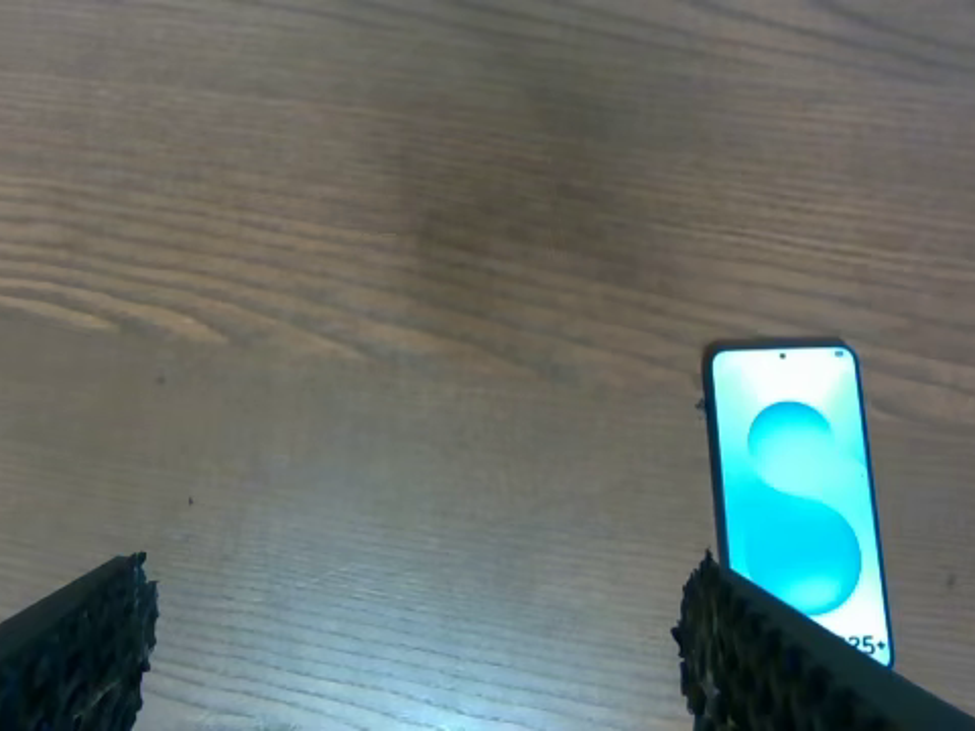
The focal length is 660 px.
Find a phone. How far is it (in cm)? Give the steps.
Pixel: (785, 392)
Opposite edges: (715, 514), (874, 495)
Apparent span = sqrt((874 - 715)**2 + (514 - 495)**2) = 160 px
Actual span ~ 7.8 cm
Distance from the camera = focal length * actual span / apparent span = 660 * 7.8 / 160 = 32.2 cm
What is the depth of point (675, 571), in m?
0.322
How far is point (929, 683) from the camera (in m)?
0.311
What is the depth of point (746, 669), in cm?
8.2
